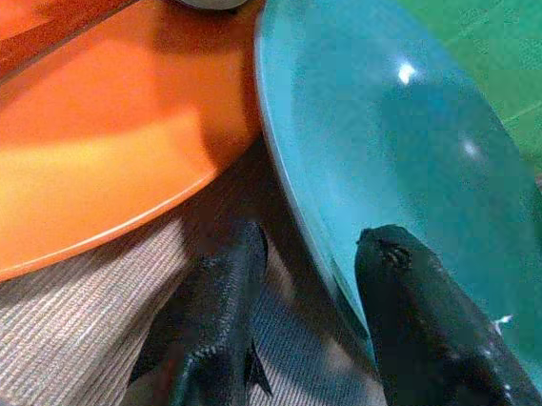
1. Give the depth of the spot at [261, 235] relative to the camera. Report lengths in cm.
10
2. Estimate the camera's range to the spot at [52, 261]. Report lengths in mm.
80
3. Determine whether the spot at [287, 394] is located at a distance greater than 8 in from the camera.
No.
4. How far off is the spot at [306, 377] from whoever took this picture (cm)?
12
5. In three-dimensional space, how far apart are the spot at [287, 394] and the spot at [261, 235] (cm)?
5
